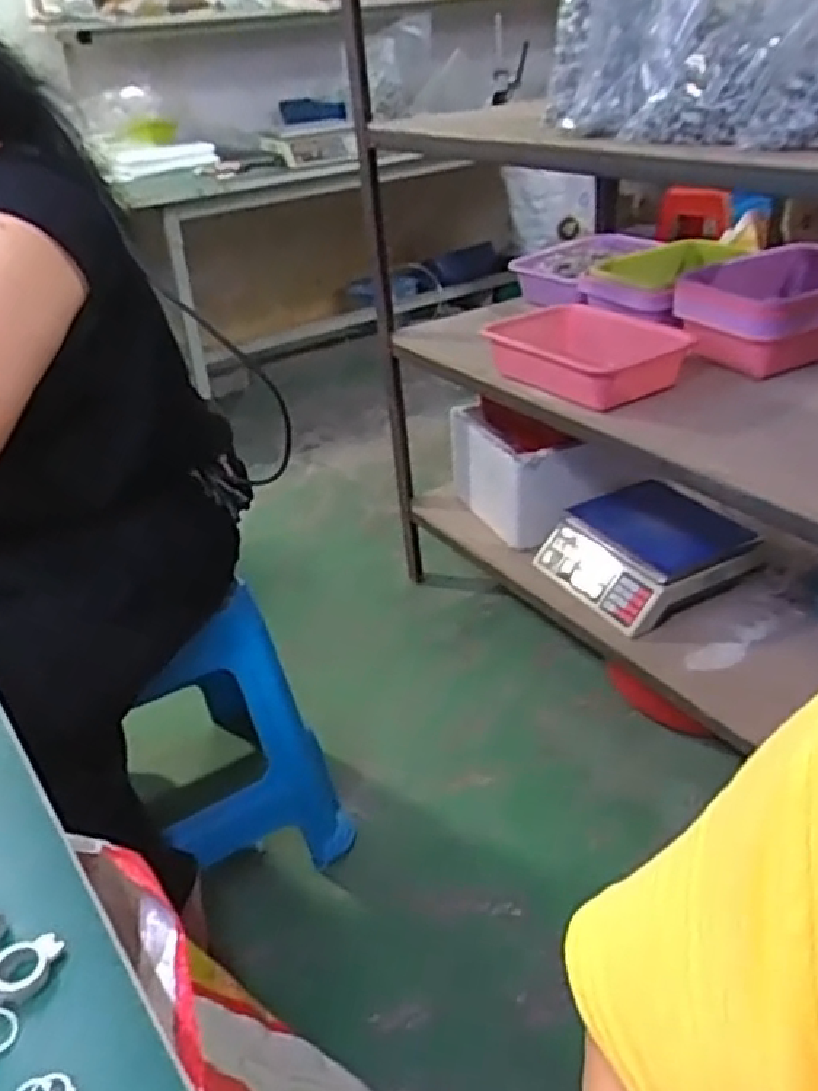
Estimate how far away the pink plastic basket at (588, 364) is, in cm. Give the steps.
Endpoints: (482, 332), (677, 379)
True size ≈ 30.2 cm
Size in pixels = √((677 - 482)² + (379 - 332)²) = 201 px
Focal length ≈ 850 px
Distance from the camera = focal length × true size / size in pixels = 850 × 30.2 / 201 = 127.7 cm
